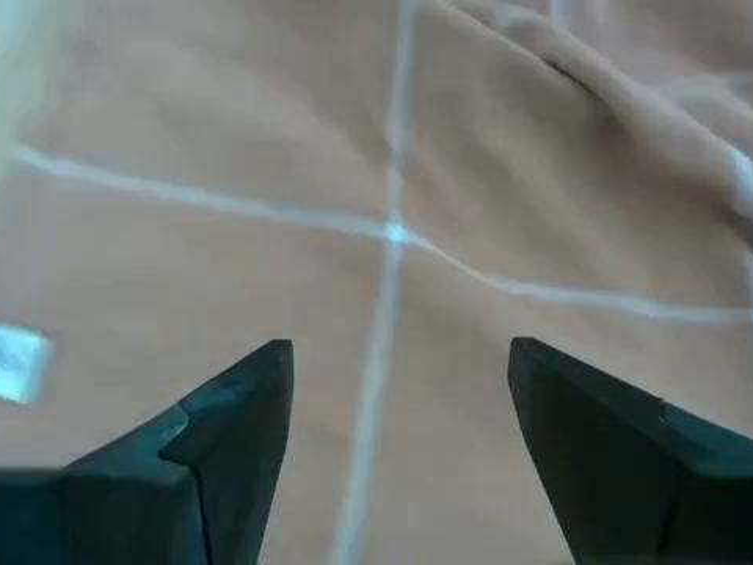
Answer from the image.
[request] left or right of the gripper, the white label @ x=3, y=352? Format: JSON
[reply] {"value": "left"}
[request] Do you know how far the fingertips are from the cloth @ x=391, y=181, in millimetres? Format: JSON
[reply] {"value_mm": 144}
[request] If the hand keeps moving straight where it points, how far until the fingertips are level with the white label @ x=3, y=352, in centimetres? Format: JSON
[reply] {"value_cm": 7.5}
